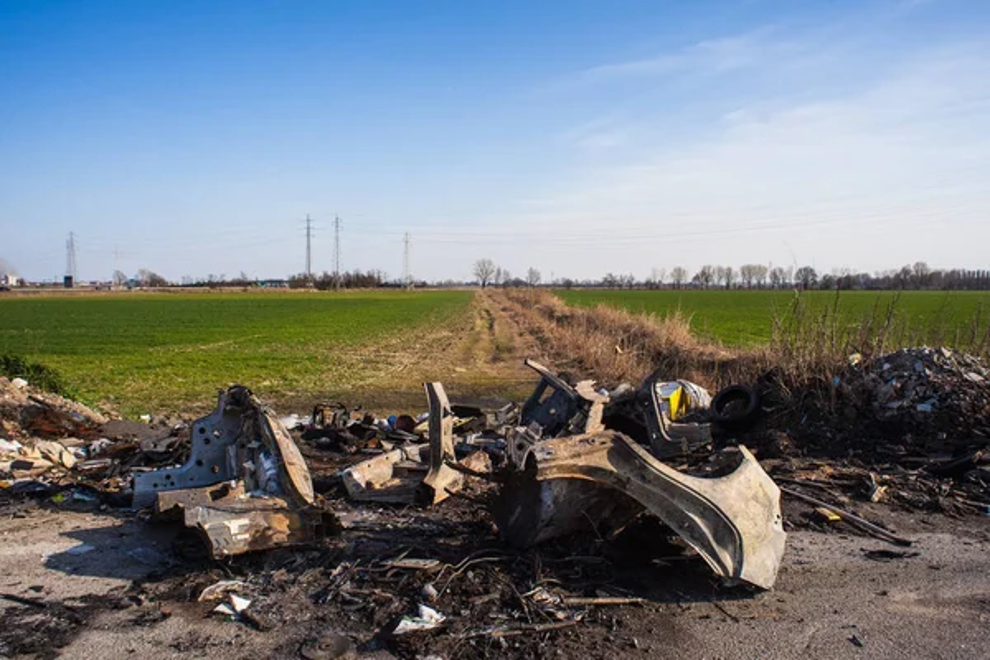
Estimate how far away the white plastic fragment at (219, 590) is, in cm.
505.1
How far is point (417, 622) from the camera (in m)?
4.50
